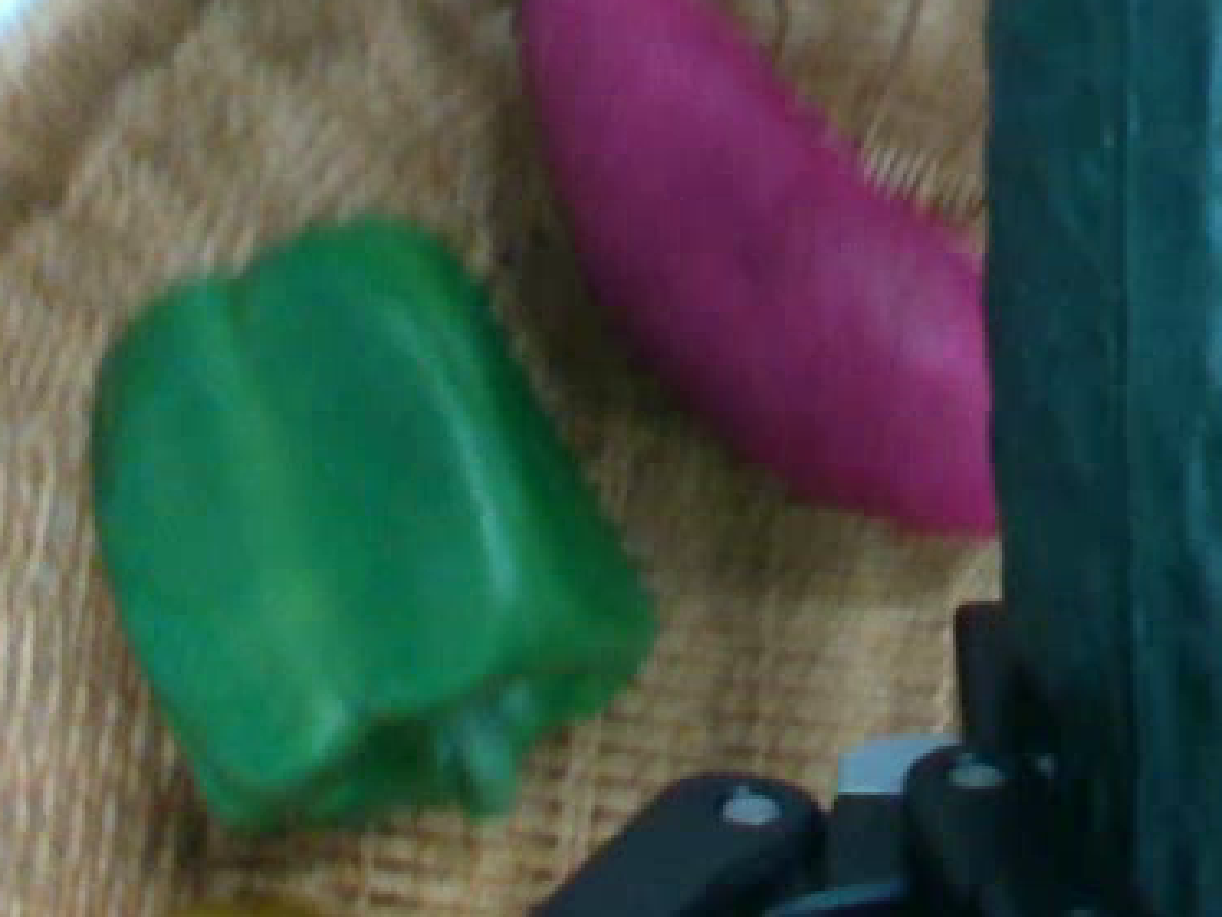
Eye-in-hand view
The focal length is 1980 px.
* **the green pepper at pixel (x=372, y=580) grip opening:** 6.3 cm
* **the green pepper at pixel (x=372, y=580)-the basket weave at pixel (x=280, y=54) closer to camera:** the green pepper
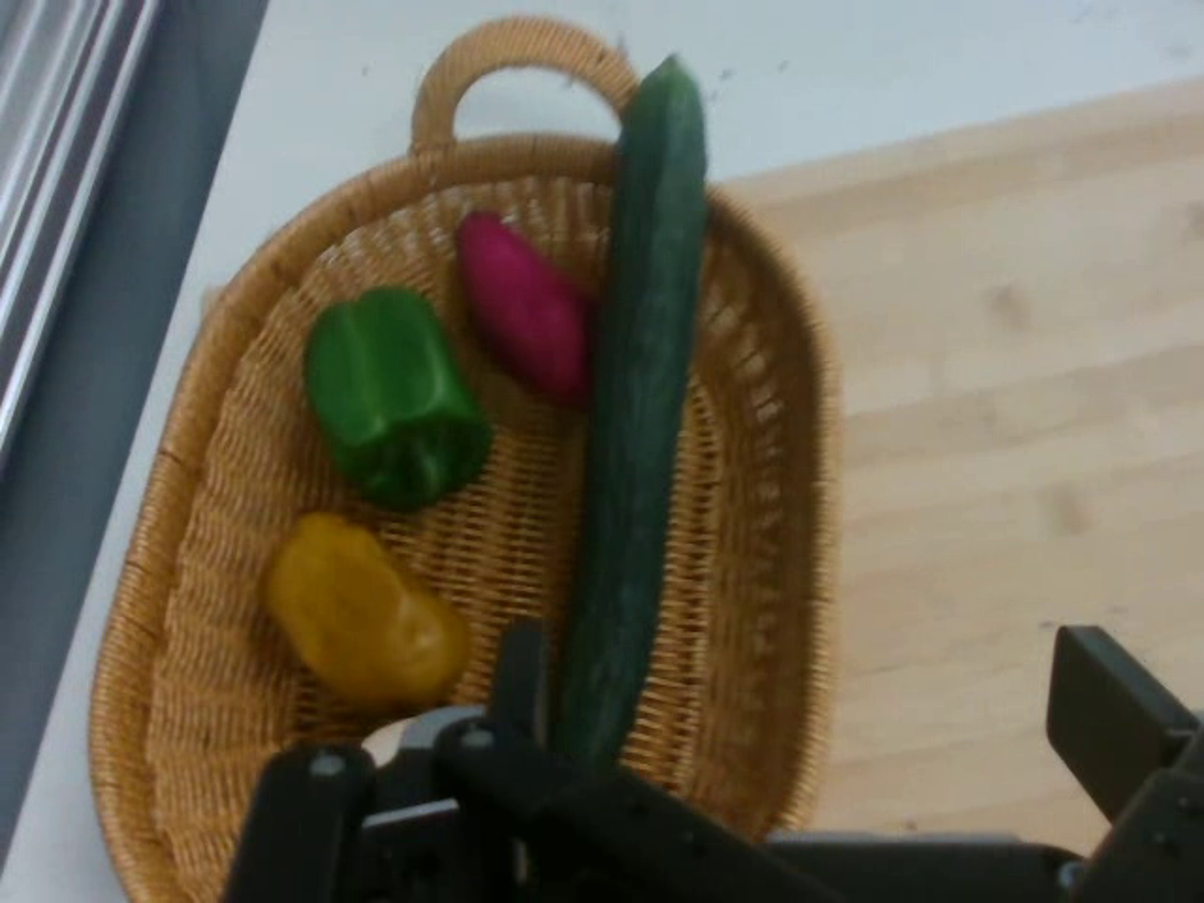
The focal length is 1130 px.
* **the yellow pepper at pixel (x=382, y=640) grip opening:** 5.0 cm
